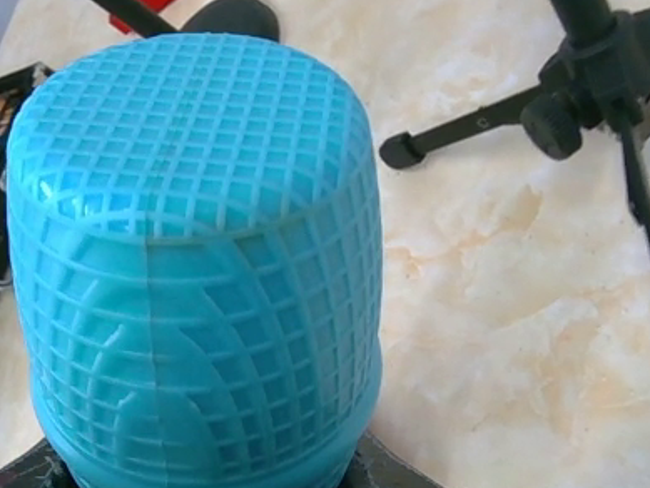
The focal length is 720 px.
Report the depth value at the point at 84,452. Roughly 7.3 cm
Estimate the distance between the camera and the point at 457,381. Roughly 29.7 cm
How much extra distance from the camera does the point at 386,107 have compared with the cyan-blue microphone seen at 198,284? Roughly 32.4 cm
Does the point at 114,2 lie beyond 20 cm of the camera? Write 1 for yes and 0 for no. 1
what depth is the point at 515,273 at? Roughly 30.2 cm
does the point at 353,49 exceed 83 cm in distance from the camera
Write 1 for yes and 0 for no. 0
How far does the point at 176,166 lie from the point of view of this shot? Roughly 6.0 cm
